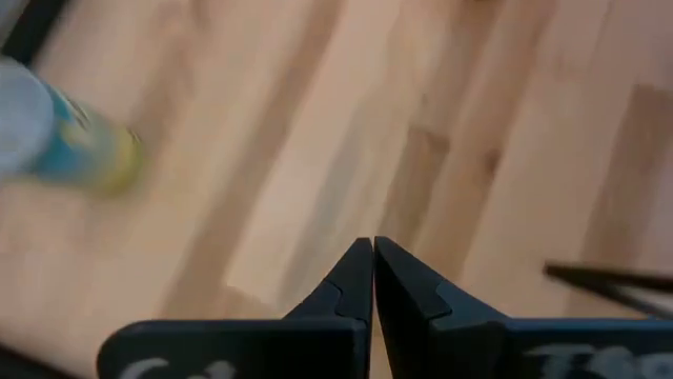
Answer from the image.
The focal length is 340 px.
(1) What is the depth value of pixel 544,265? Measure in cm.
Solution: approx. 29.3 centimeters
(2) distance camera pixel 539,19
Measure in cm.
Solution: approx. 31.6 centimeters
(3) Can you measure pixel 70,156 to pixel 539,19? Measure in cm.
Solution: approx. 39.9 centimeters
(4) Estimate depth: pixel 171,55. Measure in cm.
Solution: approx. 30.8 centimeters
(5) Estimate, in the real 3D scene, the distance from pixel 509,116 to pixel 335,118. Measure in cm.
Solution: approx. 15.7 centimeters
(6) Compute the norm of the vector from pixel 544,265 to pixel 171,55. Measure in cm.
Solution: approx. 38.0 centimeters
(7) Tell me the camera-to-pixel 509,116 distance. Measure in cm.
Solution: approx. 30.7 centimeters
